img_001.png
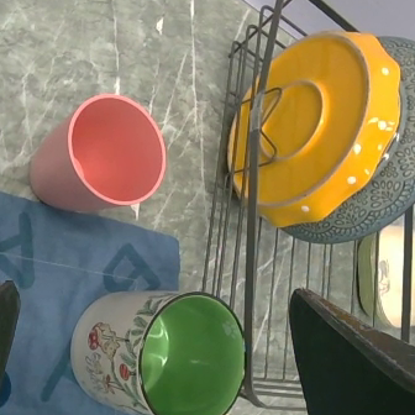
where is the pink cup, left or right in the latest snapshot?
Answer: left
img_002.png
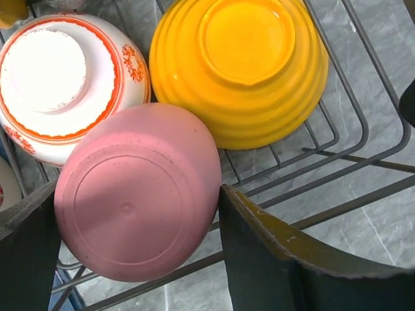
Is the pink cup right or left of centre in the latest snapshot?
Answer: left
